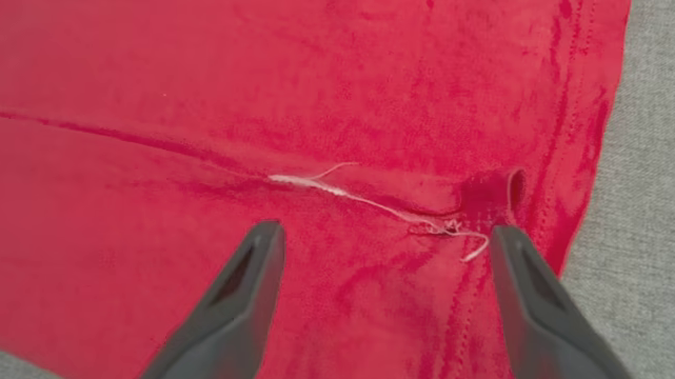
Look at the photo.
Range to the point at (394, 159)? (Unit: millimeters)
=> Approx. 169 millimeters.
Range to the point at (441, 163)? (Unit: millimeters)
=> Approx. 164 millimeters.
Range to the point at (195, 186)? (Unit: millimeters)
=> Approx. 177 millimeters.
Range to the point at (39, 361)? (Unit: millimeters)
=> Approx. 165 millimeters.
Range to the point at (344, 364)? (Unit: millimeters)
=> Approx. 143 millimeters.
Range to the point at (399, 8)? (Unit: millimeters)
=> Approx. 197 millimeters.
